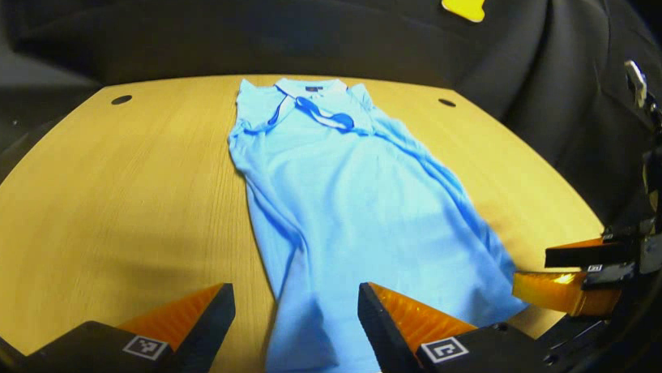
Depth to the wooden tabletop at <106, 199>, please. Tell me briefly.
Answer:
From the viewpoint of this photo, the wooden tabletop at <106, 199> is 0.226 meters away.
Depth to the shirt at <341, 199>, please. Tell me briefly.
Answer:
From the viewpoint of this photo, the shirt at <341, 199> is 0.292 meters away.
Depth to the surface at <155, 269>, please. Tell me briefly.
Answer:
From the viewpoint of this photo, the surface at <155, 269> is 0.185 meters away.
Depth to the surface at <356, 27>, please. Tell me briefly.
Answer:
From the viewpoint of this photo, the surface at <356, 27> is 0.516 meters away.
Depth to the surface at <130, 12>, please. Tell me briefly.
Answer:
From the viewpoint of this photo, the surface at <130, 12> is 0.311 meters away.
